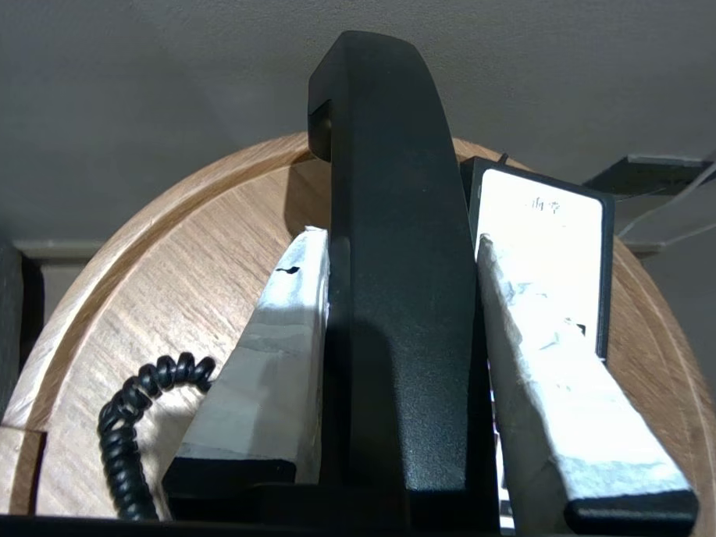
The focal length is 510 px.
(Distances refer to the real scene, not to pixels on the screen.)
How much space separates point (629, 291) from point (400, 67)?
27.7cm

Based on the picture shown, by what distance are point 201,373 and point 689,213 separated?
0.881 meters

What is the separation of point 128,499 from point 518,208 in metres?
0.236

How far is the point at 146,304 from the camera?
260 mm

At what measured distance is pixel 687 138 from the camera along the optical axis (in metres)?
0.573

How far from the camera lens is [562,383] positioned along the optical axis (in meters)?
0.075

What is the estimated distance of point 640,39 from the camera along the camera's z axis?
0.396m

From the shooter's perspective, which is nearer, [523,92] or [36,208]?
[523,92]

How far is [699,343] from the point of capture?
3.156 ft

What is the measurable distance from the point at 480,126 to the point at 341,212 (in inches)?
16.85

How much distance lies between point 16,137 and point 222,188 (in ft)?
0.919

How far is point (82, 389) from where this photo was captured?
242mm

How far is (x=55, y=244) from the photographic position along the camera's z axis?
71.2 centimetres

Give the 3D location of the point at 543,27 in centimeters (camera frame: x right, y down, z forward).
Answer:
(13.5, -17.6, 37.2)

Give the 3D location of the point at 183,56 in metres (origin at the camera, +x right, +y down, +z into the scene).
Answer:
(-0.126, -0.152, 0.366)

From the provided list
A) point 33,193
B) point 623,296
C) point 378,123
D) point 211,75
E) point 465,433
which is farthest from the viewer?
point 33,193

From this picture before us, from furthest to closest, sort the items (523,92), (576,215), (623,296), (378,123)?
(523,92) → (623,296) → (576,215) → (378,123)

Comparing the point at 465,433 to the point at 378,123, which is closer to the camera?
the point at 465,433

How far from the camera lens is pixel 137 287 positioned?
26.1cm

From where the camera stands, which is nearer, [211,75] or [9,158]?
[211,75]

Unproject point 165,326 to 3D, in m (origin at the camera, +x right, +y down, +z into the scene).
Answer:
(-0.098, 0.030, 0.260)

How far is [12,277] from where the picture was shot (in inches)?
25.47

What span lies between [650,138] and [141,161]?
1.784ft
